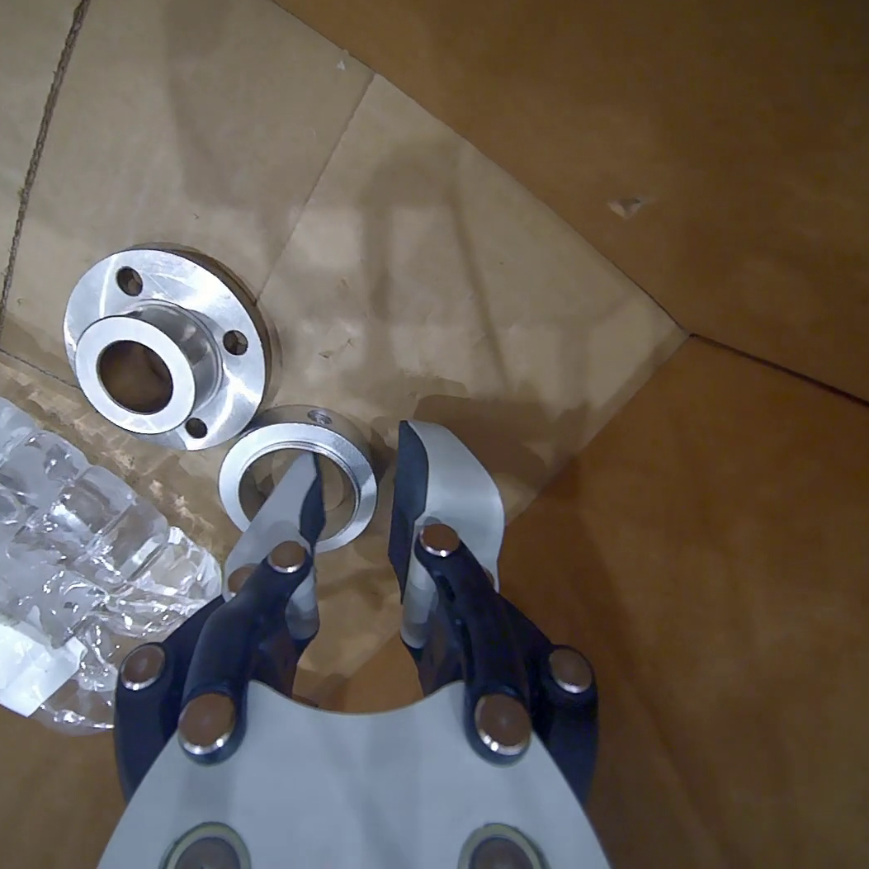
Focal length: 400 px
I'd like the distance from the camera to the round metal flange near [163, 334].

9.5cm

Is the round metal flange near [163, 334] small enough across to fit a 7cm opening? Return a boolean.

True

